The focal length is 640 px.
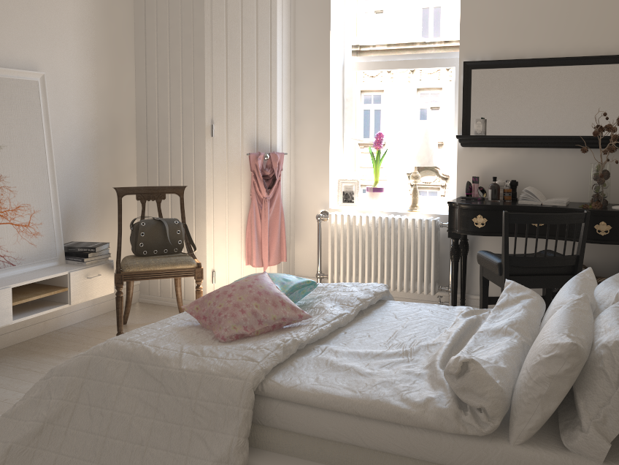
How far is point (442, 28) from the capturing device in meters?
4.55

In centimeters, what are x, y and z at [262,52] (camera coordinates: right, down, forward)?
(-33, -127, 448)

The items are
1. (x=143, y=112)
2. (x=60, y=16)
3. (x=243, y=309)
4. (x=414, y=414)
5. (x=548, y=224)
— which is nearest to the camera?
(x=414, y=414)

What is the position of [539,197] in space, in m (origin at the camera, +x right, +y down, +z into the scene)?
(1.41, -0.21, 3.91)

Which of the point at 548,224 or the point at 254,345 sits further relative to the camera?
the point at 548,224

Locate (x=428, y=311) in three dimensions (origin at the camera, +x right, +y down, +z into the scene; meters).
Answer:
(0.51, 0.34, 2.80)

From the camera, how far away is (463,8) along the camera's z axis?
13.7ft

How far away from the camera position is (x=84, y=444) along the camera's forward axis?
218cm

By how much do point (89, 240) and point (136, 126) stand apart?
2.99ft

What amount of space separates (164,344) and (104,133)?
101 inches

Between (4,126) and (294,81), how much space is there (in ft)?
6.74

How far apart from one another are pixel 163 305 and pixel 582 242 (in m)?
2.90

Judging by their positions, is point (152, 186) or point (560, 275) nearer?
point (560, 275)

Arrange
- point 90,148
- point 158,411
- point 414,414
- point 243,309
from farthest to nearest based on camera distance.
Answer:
point 90,148
point 243,309
point 158,411
point 414,414

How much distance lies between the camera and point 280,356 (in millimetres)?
2117

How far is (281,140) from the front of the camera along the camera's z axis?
468cm

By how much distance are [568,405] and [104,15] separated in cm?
380

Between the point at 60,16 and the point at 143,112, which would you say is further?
the point at 143,112

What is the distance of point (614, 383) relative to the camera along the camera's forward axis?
1644mm

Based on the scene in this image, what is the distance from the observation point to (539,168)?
4.13m

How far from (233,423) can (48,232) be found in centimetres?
241

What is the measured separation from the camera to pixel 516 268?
3350 mm

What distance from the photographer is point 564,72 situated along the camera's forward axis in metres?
3.97
